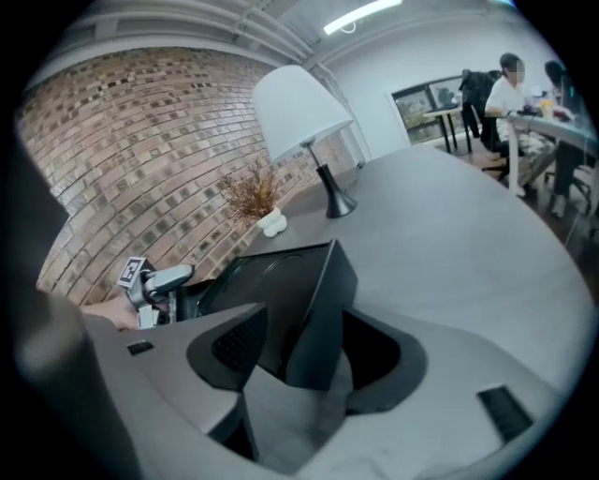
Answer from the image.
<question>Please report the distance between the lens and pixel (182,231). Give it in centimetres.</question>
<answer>That's 49.1 cm.</answer>
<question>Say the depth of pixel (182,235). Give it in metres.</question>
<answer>The depth is 0.487 m.</answer>
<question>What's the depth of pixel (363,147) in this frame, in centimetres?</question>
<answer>Somewhere near 266.5 cm.</answer>
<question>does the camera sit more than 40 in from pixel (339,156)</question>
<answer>yes</answer>
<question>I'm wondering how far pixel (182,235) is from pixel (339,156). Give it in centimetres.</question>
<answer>Just about 256.0 cm.</answer>
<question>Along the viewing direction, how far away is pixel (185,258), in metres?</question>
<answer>0.487 m, roughly.</answer>
